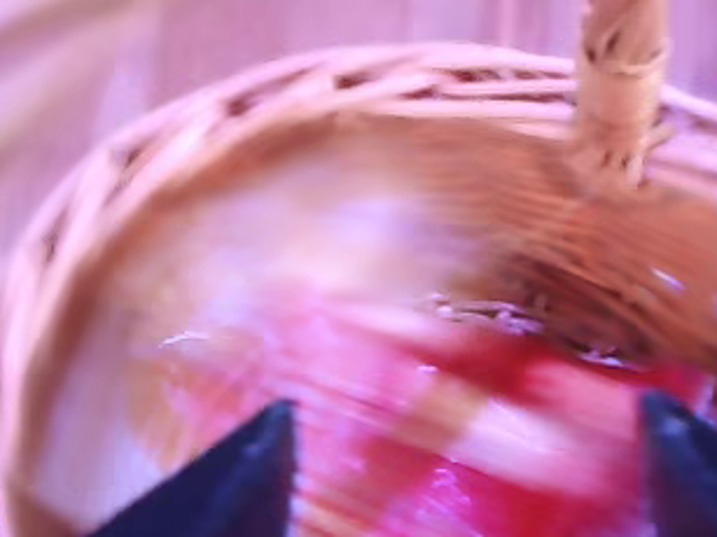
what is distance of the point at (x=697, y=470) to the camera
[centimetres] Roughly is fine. 11
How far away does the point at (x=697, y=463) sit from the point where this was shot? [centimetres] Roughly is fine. 11
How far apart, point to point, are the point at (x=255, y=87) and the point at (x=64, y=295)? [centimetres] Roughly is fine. 6
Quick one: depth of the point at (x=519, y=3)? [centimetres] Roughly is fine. 34
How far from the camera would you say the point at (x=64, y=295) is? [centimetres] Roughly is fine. 23
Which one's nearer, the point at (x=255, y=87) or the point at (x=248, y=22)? point at (x=255, y=87)
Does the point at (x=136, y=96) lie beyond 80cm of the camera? nope
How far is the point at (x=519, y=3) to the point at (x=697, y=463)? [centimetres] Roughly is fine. 26
